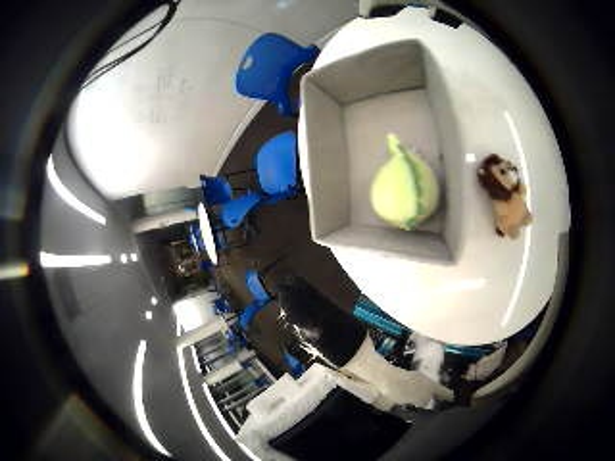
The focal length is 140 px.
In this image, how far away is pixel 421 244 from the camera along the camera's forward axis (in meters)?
0.19

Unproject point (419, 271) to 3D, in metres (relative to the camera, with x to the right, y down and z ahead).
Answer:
(0.270, 0.104, 0.277)

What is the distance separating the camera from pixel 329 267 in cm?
149.5

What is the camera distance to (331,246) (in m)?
0.24

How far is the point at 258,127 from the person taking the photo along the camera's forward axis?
6.015ft

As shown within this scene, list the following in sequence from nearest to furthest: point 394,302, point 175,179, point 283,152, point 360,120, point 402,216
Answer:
point 402,216 → point 360,120 → point 394,302 → point 283,152 → point 175,179

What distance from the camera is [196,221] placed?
4.80 metres

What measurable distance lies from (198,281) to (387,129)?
785.2cm

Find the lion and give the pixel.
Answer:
[504, 193]

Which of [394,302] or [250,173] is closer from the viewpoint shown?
[394,302]

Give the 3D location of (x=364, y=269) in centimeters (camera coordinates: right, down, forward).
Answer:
(16.5, 11.8, 37.9)

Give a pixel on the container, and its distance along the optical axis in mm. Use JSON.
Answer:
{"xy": [331, 154], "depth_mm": 282}

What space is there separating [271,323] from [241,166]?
10.660 feet

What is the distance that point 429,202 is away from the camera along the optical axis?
173mm

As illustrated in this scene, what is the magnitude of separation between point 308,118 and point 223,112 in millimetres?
2298

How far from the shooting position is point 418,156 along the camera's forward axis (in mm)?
189

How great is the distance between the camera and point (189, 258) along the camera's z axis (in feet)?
18.42

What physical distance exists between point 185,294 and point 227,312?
8.667 feet

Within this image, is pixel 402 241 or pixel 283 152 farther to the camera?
pixel 283 152
